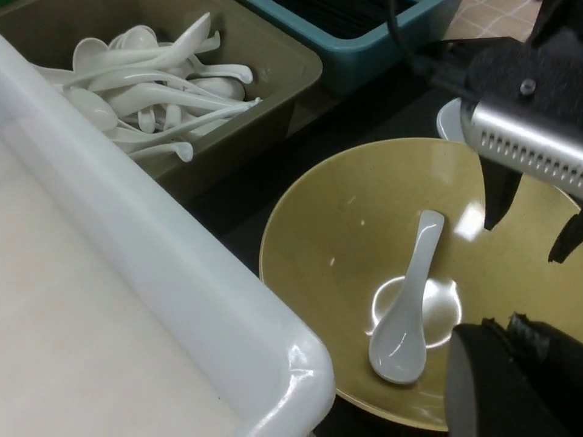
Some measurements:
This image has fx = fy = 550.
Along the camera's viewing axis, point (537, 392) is 0.090 meters out.
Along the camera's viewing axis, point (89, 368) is 0.402 meters out.
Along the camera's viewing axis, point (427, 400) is 0.342 meters out.
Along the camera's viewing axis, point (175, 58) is 0.530 meters out.
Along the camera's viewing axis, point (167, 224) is 0.303 meters out.
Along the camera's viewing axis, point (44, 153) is 0.426 meters out.
